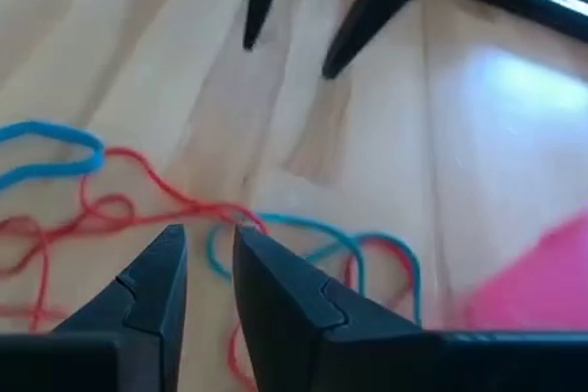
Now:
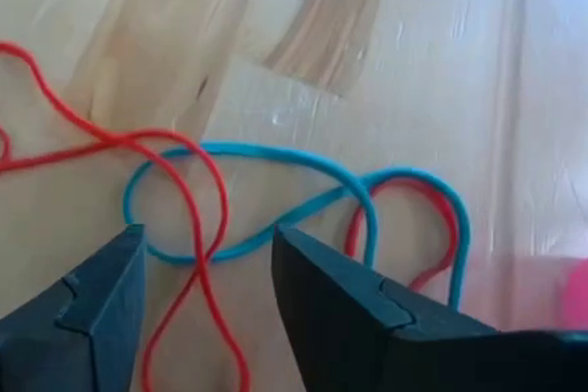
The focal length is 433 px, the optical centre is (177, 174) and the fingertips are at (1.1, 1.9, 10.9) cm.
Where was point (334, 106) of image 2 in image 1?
[328, 194]
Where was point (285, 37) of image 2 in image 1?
[293, 152]
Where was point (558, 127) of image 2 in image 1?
[466, 209]
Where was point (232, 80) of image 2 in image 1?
[263, 177]
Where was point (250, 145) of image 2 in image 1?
[280, 214]
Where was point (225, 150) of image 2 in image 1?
[264, 217]
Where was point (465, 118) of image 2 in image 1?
[408, 201]
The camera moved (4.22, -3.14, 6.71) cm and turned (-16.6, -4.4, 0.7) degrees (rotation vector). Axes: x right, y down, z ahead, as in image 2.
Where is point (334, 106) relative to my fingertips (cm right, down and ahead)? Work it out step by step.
In image 1: (328, 194)
Lens distortion: small
Corrected for the turn = (328, 194) rotated by (16.6, 4.4, -0.7) degrees = (371, 63)
Shift in y = 63 - 106 = -43 px
Pixels from centre = 63 - 174 = -111 px
Depth = (focal length * move down - pixels from centre * move ahead) / shift = (433 * (-3.14) - (-111) * 6.71) / (-43) = (-1359.62 - (-744.81)) / (-43) = -614.81 / (-43) = 14.3 cm
Right of the camera = (x - centre x) * depth / focal length = (334 - 177) * 14.3 / 433 = 5.2 cm
Down from the camera = (y - centre y) * depth / focal length = (106 - 174) * 14.3 / 433 = -2.2 cm
Offset = (right, down, depth) - fingertips = (5.2, -2.2, 14.3) - (1.1, 1.9, 10.9) = (4.1, -4.1, 3.4) cm
If I closed now, would that point be between the fingertips? no
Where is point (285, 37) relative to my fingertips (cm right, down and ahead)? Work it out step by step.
In image 1: (293, 152)
Lens distortion: small
Corrected for the turn = (293, 152) rotated by (16.6, 4.4, -0.7) degrees = (337, 16)
Shift in x = 337 - 285 = 52 px
Pixels from centre = 337 - 177 = 160 px
Depth = (focal length * move right - pixels from centre * move ahead) / shift = (433 * 4.22 - 160 * 6.71) / 52 = (1827.26 - 1073.6) / 52 = 753.66 / 52 = 14.5 cm
Right of the camera = (x - centre x) * depth / focal length = (285 - 177) * 14.5 / 433 = 3.6 cm
Down from the camera = (y - centre y) * depth / focal length = (37 - 174) * 14.5 / 433 = -4.6 cm
Offset = (right, down, depth) - fingertips = (3.6, -4.6, 14.5) - (1.1, 1.9, 10.9) = (2.5, -6.5, 3.6) cm
If I closed now, would that point be between the fingertips? no
